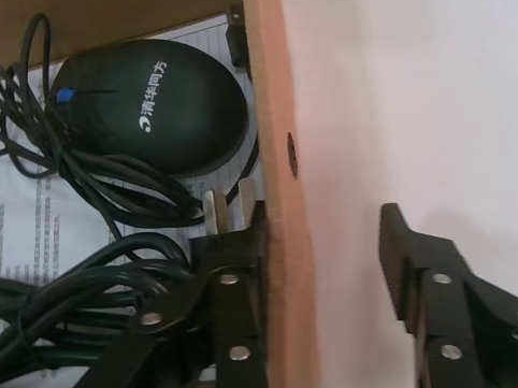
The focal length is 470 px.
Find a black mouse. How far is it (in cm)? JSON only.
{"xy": [147, 97], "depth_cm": 18.6}
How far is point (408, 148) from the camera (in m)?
0.186
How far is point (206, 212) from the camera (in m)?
0.192
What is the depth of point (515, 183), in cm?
17.3
